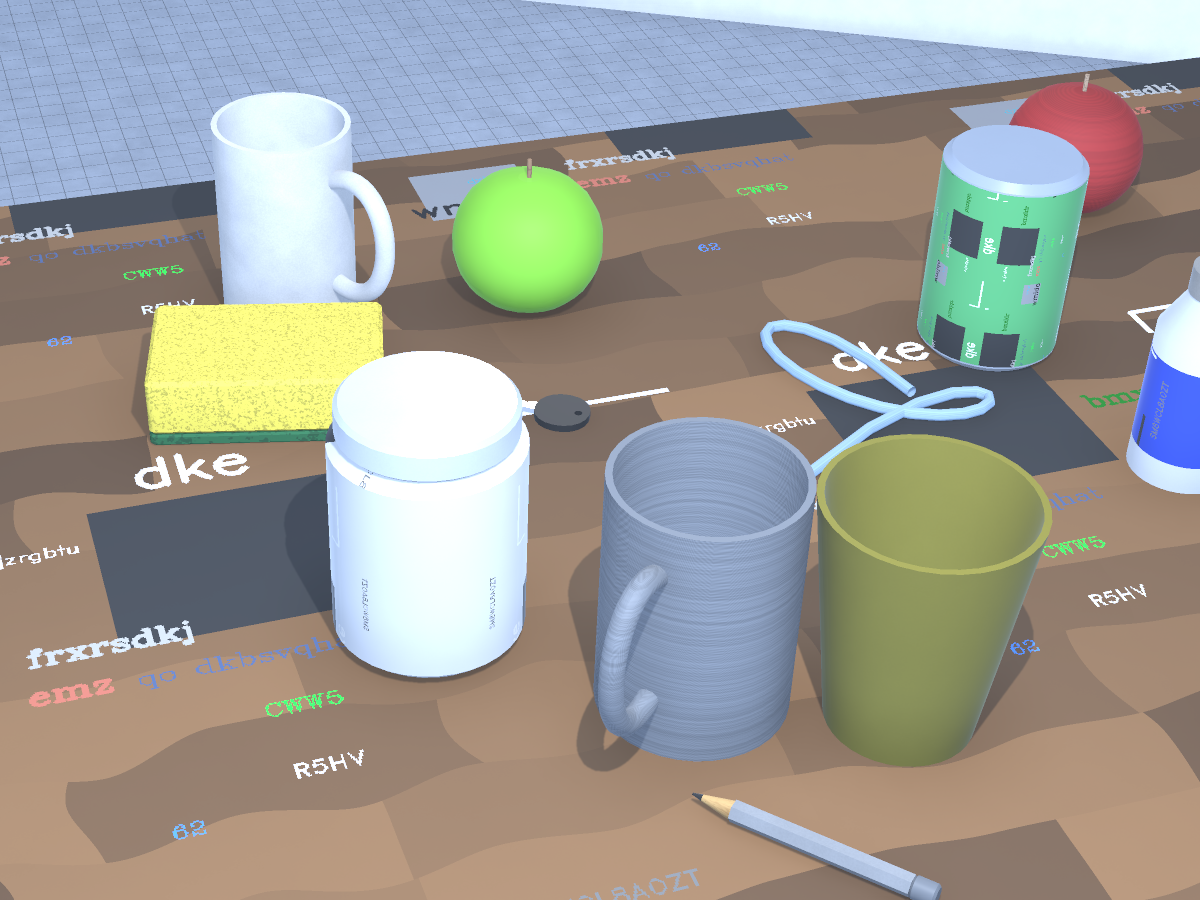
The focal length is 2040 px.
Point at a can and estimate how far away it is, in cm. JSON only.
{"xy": [1001, 246], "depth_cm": 102.6}
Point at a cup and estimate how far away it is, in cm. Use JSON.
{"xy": [912, 619], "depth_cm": 77.1}
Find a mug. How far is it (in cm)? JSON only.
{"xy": [293, 203], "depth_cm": 102.4}
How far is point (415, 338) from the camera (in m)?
1.076
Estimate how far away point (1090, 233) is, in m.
1.200
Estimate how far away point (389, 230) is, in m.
1.026
